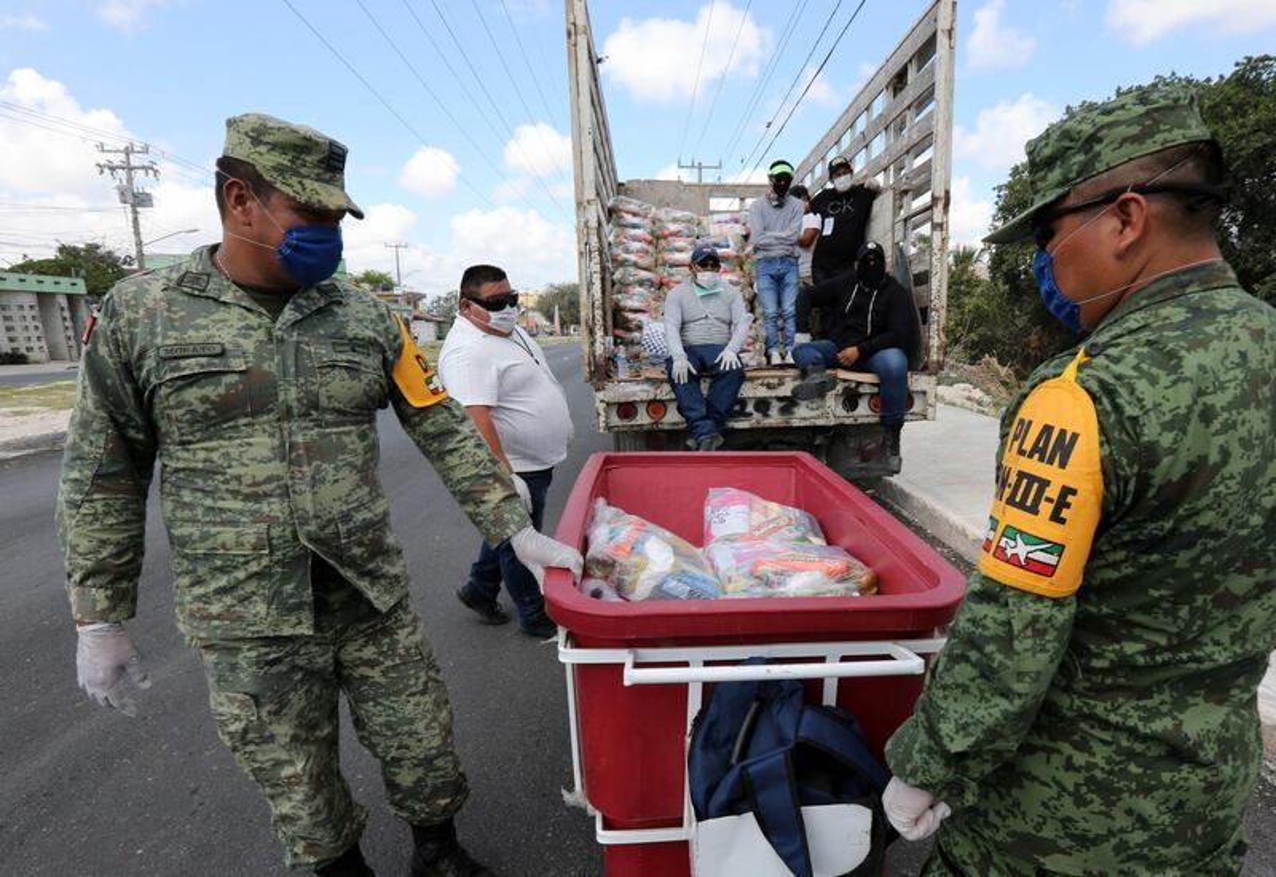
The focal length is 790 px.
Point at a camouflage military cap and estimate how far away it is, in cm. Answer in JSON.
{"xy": [1104, 144], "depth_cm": 85.8}
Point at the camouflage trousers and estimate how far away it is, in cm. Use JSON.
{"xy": [307, 723], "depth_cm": 129.4}
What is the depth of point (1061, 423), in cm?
82.0
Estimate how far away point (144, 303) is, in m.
1.194
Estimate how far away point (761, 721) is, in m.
1.022
